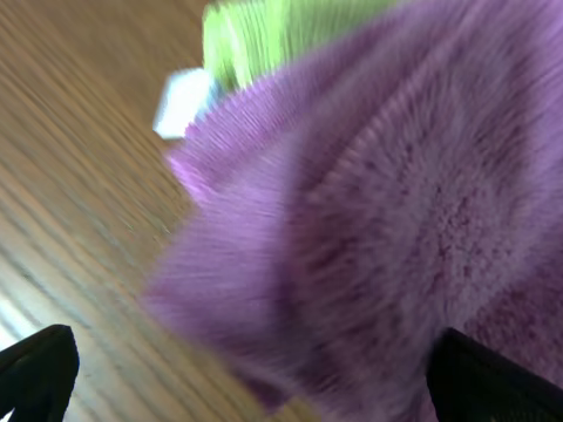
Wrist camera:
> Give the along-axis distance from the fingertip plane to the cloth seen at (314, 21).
73 mm
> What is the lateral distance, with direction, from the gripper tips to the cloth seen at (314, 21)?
23 mm to the right
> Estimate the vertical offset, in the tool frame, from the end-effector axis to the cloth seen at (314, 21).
74 mm up
